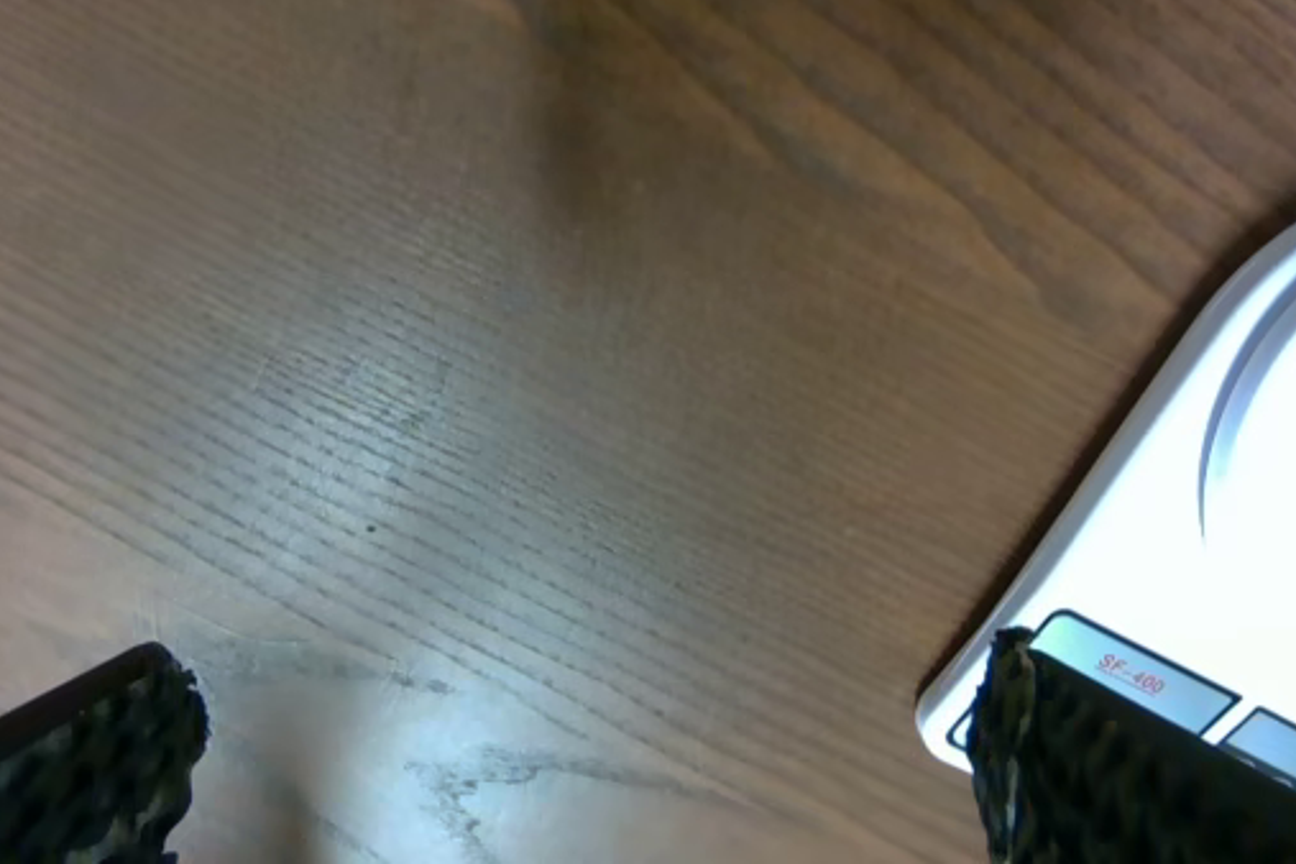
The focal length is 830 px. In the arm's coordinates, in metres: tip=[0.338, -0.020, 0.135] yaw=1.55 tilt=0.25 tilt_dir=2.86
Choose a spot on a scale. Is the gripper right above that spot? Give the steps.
Scale: at (1172, 594)
Going straight down, the gripper lands at: (552, 415)
Offset right in the image ≈ 0.172 m
Offset up in the image ≈ -0.046 m
Image right, in the arm's axes = (cos(yaw), sin(yaw)) = (cos(1.55), sin(1.55)) = (0.021, 1.000)
Image up, in the arm's axes = (-sin(yaw), cos(yaw)) = (-1.000, 0.021)
Move = offset right × image right + offset up × image up = 0.172 × (0.021, 1.000) + (-0.046) × (-1.000, 0.021) = (0.050, 0.171) m
New position = tip + move = (0.338, -0.020) + (0.050, 0.171) = (0.388, 0.151) m
Distance to move = √(0.050² + 0.171²) = 0.178 m
Lined up (within 0.02 m)? 0.178 ≥ 0.02, so no
